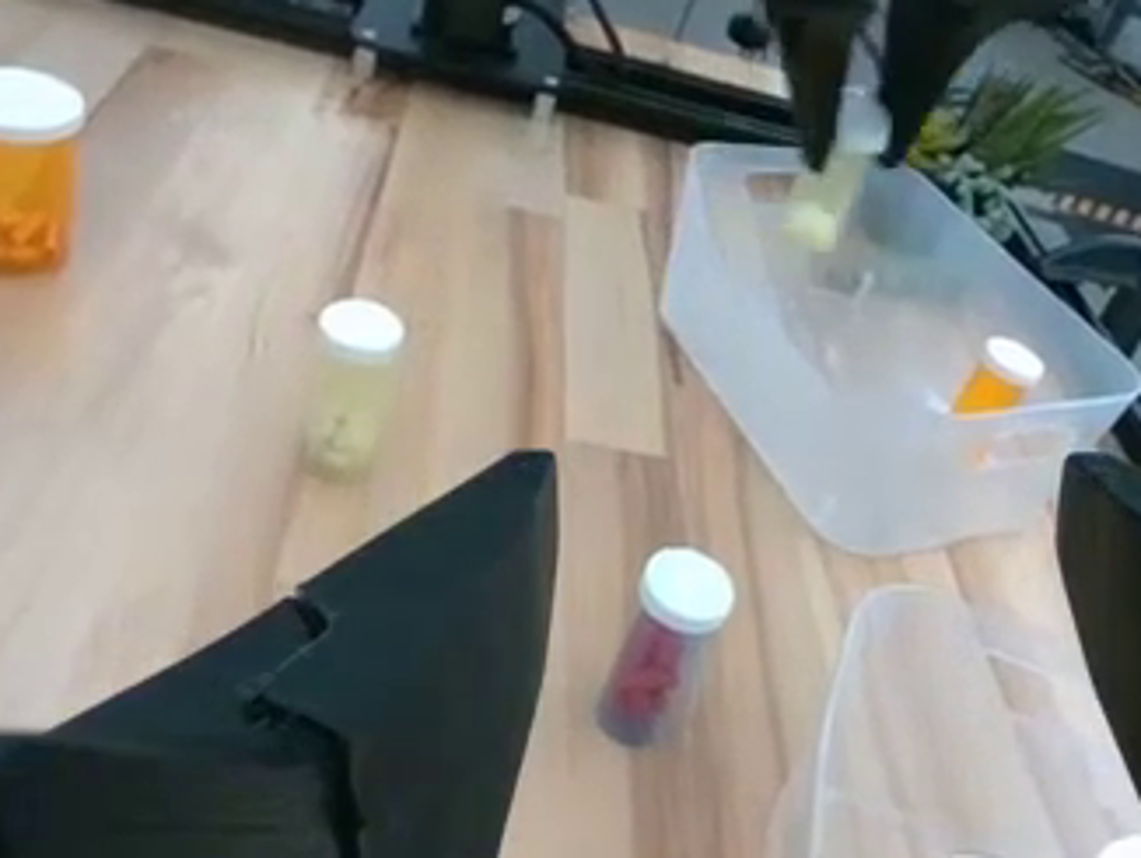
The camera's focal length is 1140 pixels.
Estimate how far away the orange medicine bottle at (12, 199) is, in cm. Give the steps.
Actual span ≈ 7.4 cm
Edges: (12, 68), (12, 271)
Span in the image = 271 − 68 = 203 px
Distance = focal length × actual span / span in the image = 1140 × 7.4 / 203 = 41.6 cm
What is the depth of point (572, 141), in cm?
67.4
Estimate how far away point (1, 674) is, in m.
0.295
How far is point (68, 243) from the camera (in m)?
0.433
